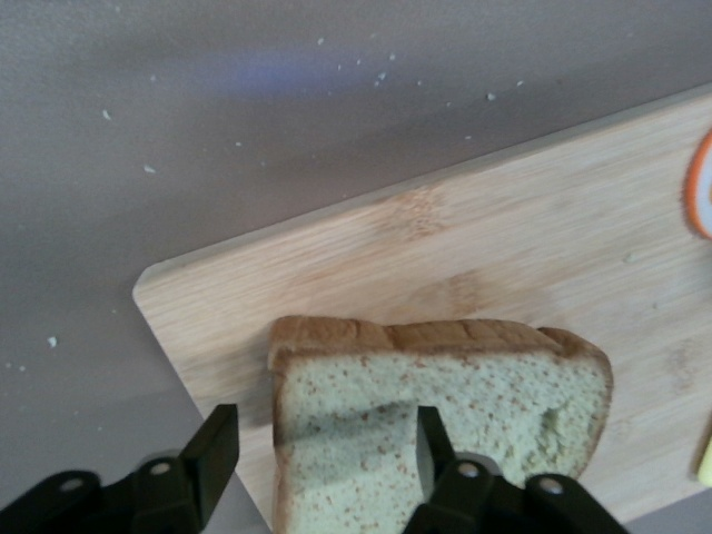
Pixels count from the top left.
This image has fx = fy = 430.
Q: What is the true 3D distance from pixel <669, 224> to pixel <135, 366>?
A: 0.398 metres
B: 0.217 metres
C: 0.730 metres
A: B
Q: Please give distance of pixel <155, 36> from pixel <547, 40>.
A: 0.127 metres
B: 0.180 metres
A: A
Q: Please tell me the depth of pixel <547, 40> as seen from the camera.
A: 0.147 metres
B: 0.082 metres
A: A
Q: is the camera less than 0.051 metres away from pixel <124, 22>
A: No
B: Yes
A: A
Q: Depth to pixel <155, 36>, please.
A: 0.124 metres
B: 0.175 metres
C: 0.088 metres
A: A
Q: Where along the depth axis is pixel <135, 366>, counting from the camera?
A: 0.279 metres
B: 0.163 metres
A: B
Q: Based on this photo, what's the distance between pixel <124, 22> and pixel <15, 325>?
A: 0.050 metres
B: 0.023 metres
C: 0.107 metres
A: C
